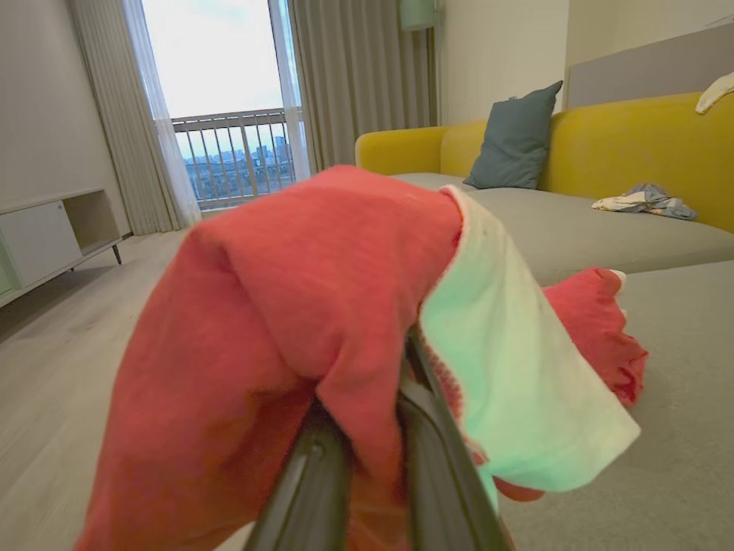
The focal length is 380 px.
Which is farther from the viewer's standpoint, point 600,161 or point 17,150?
point 17,150

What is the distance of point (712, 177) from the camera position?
0.96 m

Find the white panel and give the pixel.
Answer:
[513, 366]

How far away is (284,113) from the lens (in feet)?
12.06

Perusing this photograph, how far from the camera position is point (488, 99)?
2708mm

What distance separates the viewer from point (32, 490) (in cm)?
78.4

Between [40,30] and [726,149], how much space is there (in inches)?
143.96

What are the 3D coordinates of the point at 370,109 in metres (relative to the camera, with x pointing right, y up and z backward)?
(0.033, 1.589, -3.625)

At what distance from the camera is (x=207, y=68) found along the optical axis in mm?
3425

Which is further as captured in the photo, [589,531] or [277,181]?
[277,181]

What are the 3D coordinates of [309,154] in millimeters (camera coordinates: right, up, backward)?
(-558, 1171, -3685)

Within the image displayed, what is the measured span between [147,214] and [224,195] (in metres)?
0.71

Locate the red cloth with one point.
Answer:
[269, 307]

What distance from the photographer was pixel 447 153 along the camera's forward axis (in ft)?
8.91

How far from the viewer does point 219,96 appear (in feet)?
11.54

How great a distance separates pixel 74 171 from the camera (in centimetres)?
268.2

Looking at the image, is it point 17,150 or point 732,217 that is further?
point 17,150

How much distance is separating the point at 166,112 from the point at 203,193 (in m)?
0.79

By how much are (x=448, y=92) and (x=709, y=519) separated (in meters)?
3.69
